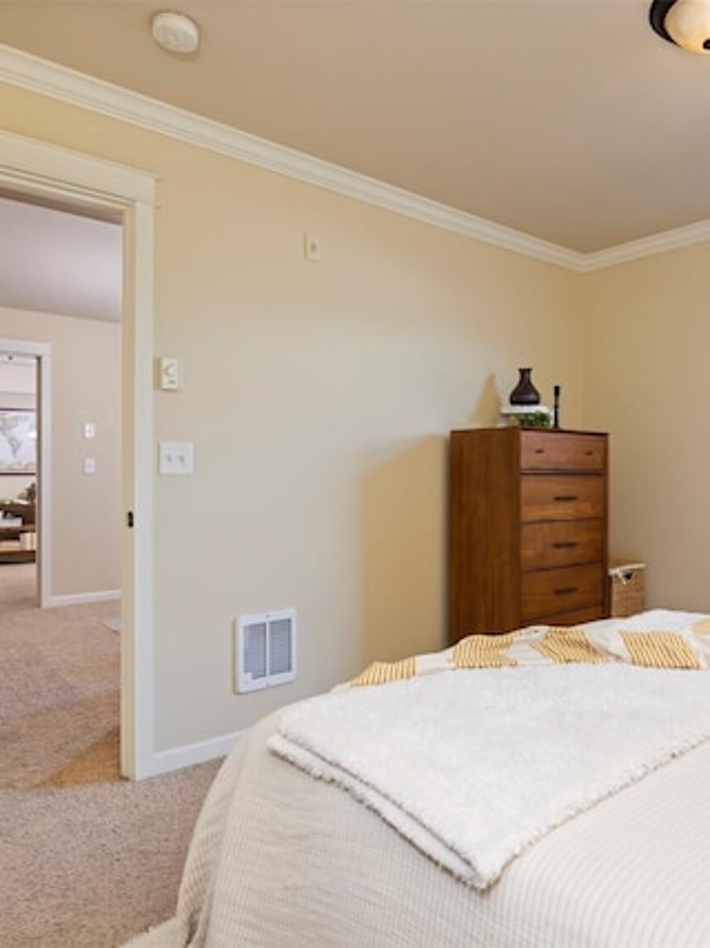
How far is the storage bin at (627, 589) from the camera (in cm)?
345.5
